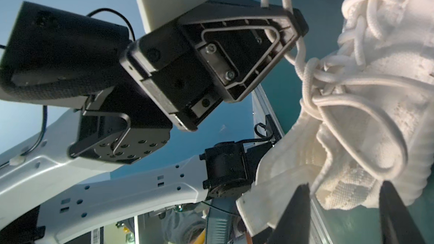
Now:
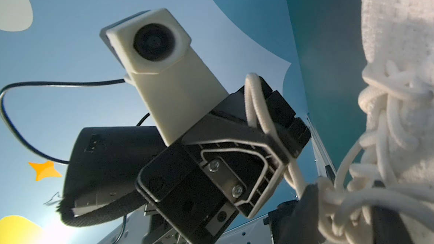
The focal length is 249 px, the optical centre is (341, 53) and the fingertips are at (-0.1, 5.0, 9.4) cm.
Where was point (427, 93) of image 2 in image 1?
out of view
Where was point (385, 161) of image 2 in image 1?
[361, 49]
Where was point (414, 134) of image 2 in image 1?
[386, 28]
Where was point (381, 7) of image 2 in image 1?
out of view
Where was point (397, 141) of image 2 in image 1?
[373, 32]
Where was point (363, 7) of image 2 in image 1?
out of view
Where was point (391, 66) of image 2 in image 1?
out of view
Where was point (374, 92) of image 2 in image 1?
out of view
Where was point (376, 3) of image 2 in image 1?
out of view
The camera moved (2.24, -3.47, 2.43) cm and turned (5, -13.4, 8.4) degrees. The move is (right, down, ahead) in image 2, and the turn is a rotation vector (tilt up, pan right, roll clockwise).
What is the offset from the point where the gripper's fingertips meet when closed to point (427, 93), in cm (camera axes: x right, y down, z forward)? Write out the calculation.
Same point in image 1: out of view, so can't triangulate
Depth by eye ≈ 8.7 cm
Right of the camera = (x − centre x) × depth ÷ focal length = (427 − 341) × 8.7 ÷ 249 = 3.0 cm
Down from the camera = (y − centre y) × depth ÷ focal length = (93 − 53) × 8.7 ÷ 249 = 1.4 cm
From the fingertips = (right, down, depth) − fingertips = (3.0, 1.4, 8.7) − (-0.1, 5.0, 9.4) = (3.1, -3.6, -0.7) cm
Between the fingers? no
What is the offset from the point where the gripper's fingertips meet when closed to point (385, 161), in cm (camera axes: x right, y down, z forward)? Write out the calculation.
Same point in image 1: (361, 49)
Lens distortion: small
Without the rotation = (361, 49) rotated by (-5, 13.4, -8.4) degrees = (423, 64)
Disparity in y = 64 − 161 = -97 px
Pixels from centre = 64 − 53 = 11 px
Depth = (focal length × move down − pixels from centre × move ahead) ÷ disparity = (249 × (-3.47) − 11 × 2.43) ÷ (-97) = (-864.03 − 26.73) ÷ (-97) = -890.76 ÷ (-97) = 9.2 cm
Right of the camera ≈ 1.7 cm
Down from the camera ≈ 3.7 cm
From the fingertips = (right, down, depth) − fingertips = (1.7, 3.7, 9.2) − (-0.1, 5.0, 9.4) = (1.8, -1.3, -0.2) cm
Between the fingers? maybe
